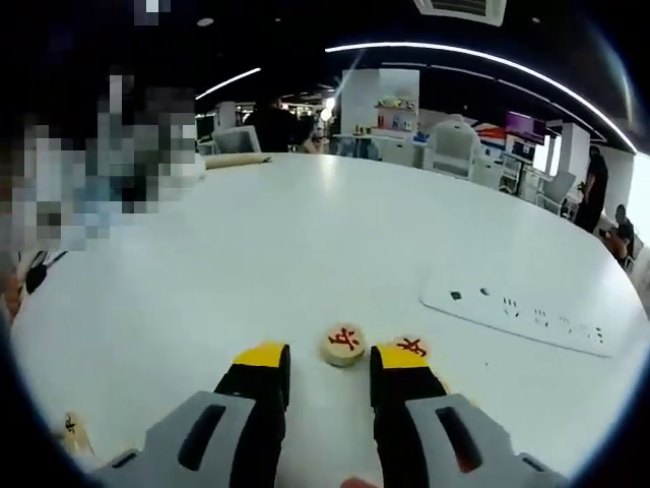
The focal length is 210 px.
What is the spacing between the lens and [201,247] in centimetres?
22.4

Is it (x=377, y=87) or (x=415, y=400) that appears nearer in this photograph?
(x=415, y=400)

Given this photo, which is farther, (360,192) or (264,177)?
(264,177)

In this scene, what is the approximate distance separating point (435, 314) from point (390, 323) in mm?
39

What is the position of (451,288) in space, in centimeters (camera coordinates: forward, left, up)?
(17.0, -11.1, -3.9)

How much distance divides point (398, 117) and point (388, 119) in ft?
0.591

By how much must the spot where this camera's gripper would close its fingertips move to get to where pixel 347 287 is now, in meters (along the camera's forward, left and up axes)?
(0.048, -0.004, 0.021)

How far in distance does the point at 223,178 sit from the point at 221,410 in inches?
22.98

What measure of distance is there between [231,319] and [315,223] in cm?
16.8

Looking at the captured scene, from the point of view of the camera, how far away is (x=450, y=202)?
36.4 centimetres

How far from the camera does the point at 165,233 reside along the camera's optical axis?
257mm

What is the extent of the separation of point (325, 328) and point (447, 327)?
0.091 m

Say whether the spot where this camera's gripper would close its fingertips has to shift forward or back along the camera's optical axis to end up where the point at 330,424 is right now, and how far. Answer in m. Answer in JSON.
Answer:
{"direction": "back", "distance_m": 0.045}

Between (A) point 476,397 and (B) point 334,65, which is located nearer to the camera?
(A) point 476,397

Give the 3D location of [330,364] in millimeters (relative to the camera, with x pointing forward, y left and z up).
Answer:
(116, -1, -72)

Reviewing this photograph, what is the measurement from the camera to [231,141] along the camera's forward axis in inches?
46.33

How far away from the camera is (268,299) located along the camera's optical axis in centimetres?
16.2

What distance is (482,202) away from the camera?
387 millimetres

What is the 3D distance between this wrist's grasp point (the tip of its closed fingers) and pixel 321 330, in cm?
2.0

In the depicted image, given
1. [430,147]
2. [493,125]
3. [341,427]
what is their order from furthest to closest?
1. [493,125]
2. [430,147]
3. [341,427]

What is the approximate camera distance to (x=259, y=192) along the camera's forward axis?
39.0cm

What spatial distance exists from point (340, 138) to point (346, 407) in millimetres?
3969

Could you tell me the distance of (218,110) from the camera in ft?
12.582

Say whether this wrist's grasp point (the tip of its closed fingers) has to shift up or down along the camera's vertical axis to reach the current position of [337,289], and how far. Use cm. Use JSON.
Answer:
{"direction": "up", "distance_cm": 2.0}

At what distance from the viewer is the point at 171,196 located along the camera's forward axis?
1.364 ft

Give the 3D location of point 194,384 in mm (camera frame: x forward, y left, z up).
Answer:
(92, 83, -86)

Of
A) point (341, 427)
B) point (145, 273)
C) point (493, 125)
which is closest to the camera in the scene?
point (341, 427)
